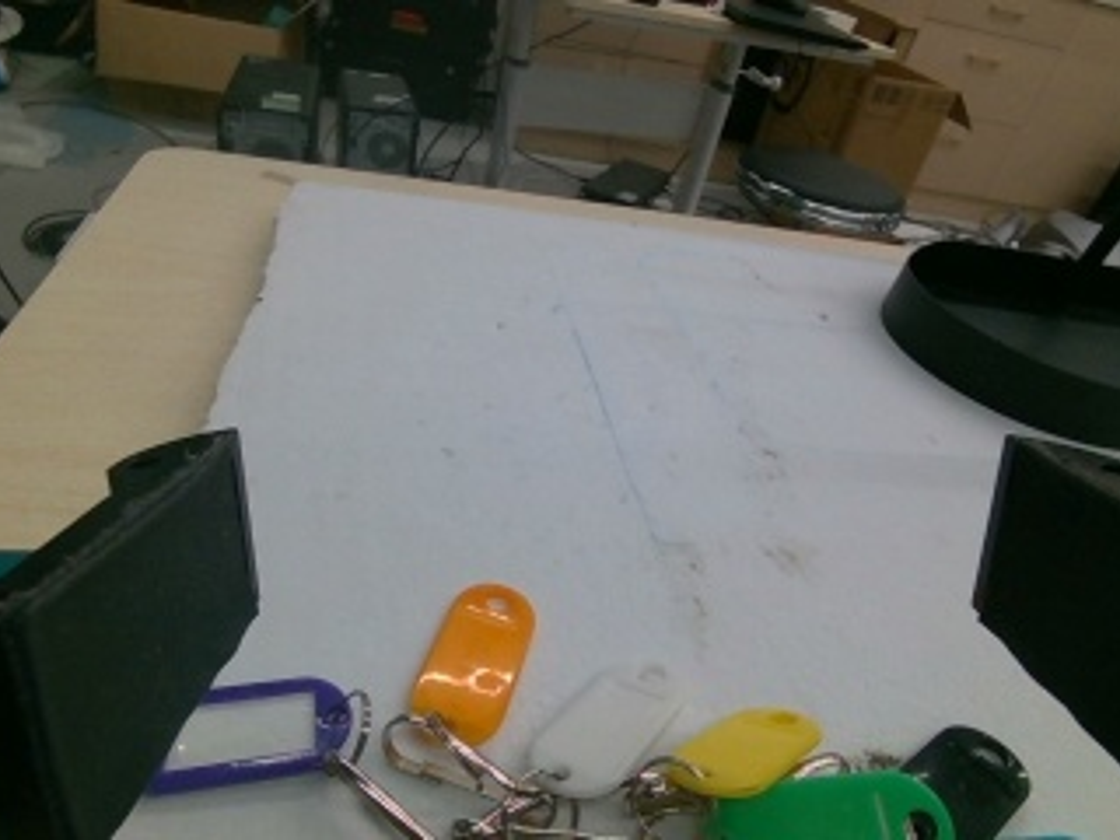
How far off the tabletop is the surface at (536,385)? 0.0 cm.
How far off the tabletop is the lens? 15.8 cm.
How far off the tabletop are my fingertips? 8.8 cm.
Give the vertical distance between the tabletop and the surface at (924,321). 2.1 cm.
